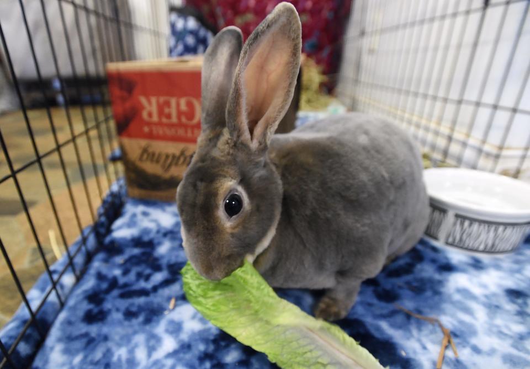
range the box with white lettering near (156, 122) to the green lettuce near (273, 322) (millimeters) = 325
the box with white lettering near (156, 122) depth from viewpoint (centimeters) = 53
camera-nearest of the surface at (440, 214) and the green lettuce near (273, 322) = green lettuce near (273, 322)
